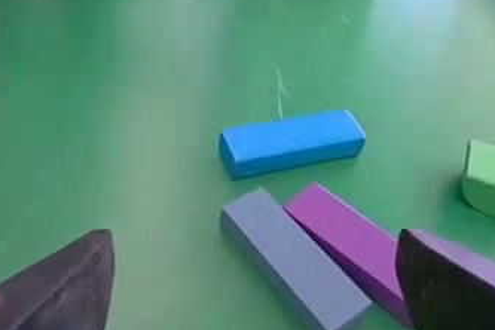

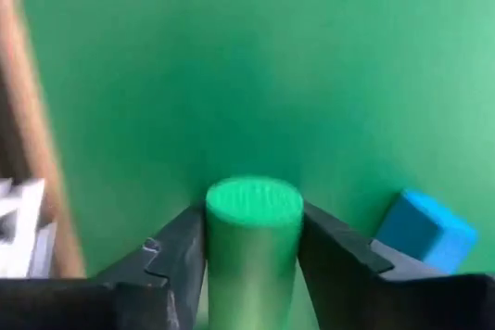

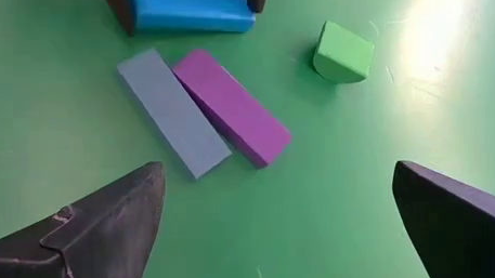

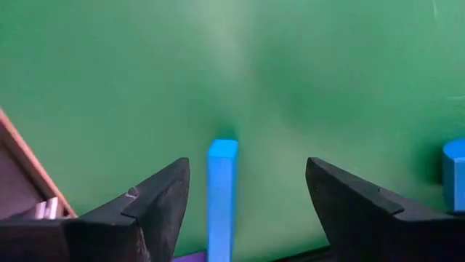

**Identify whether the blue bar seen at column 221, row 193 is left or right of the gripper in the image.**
left

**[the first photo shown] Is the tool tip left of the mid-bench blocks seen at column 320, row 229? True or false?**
True.

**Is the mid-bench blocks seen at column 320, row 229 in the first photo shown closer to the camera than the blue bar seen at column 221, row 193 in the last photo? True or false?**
False.

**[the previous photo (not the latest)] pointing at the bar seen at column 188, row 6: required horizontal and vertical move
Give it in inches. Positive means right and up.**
-2.0, +1.8

